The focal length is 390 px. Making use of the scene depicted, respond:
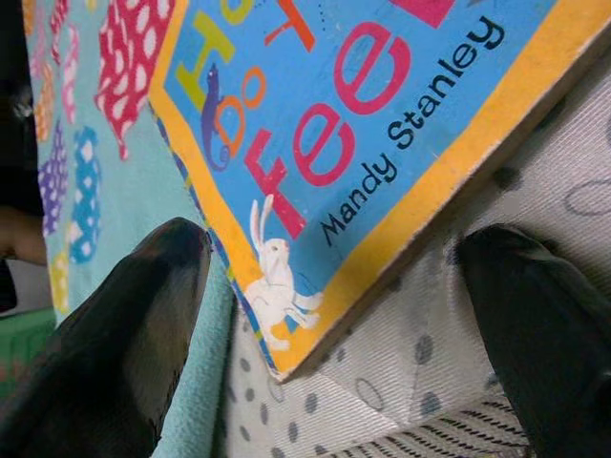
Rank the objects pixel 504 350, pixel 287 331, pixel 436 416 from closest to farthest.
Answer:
1. pixel 504 350
2. pixel 436 416
3. pixel 287 331

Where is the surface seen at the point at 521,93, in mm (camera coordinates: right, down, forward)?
(43, -26, 76)

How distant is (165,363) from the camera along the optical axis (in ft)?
0.243

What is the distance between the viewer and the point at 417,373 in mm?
104

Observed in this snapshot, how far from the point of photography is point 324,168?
0.115 m

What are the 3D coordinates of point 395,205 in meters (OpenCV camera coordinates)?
(0.023, -0.005, 0.097)

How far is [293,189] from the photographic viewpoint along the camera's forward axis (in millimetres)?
126

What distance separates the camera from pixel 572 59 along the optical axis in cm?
7.0

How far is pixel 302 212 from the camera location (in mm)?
123

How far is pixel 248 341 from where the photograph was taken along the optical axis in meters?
0.168

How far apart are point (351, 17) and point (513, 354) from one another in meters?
0.094

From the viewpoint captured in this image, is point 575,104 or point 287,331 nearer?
point 575,104

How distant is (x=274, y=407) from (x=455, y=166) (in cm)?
12.1

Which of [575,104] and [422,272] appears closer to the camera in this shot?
[575,104]

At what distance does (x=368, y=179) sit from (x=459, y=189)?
0.081 ft

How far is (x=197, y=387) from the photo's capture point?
17.2 centimetres

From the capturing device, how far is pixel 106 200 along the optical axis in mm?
294

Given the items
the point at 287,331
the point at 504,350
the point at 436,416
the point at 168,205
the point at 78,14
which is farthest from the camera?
the point at 78,14

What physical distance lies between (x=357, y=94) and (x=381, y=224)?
0.037 m

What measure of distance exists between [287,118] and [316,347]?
75mm

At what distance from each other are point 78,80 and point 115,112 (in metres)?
0.116

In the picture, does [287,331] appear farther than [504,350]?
Yes

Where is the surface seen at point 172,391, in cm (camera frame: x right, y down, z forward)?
(-2.8, 3.5, 8.0)
